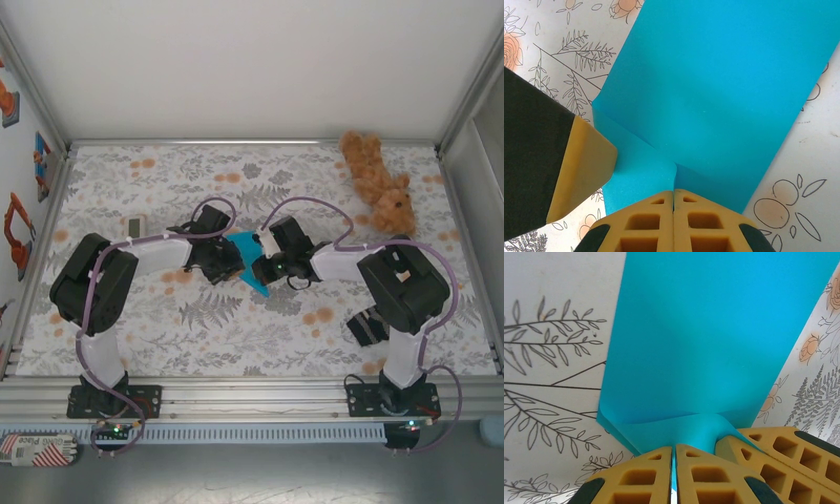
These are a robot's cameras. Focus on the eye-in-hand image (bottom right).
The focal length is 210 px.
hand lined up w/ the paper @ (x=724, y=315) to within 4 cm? no
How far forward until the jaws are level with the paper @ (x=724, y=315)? 1.7 cm
